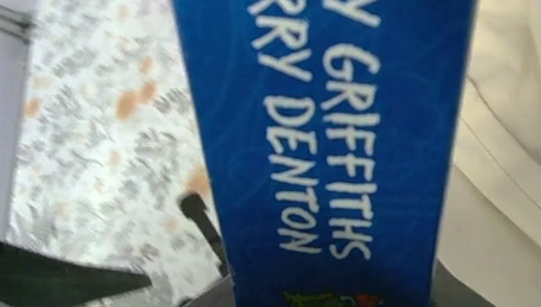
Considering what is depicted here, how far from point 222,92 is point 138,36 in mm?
747

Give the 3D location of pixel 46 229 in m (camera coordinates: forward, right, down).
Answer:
(0.813, -0.284, 0.098)

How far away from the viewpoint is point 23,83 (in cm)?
103.8

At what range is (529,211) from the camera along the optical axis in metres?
0.36

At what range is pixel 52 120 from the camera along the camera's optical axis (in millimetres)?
869

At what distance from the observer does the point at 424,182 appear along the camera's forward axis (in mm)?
66

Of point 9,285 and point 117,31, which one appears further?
point 117,31

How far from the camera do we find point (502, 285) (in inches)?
13.68

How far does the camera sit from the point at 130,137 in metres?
0.74

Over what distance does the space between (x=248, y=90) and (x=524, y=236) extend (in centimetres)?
34.3

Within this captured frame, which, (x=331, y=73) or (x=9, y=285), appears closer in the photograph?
(x=331, y=73)

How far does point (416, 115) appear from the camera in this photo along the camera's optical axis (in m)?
0.06

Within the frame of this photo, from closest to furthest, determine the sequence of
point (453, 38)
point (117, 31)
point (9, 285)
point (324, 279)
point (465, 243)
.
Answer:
point (453, 38) → point (324, 279) → point (9, 285) → point (465, 243) → point (117, 31)

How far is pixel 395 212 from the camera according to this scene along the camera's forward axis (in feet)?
0.23

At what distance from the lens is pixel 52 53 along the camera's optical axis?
91.6cm

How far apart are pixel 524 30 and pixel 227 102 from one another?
0.39m

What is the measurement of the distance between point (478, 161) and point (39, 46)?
29.79 inches

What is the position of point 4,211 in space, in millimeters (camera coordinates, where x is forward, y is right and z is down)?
(942, -389, 86)

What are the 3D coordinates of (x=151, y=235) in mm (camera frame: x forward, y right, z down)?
(673, -126, 88)

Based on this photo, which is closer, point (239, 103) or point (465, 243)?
point (239, 103)

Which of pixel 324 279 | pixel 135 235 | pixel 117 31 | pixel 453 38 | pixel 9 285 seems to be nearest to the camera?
pixel 453 38

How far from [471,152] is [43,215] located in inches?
24.23

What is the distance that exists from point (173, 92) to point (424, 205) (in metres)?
0.66
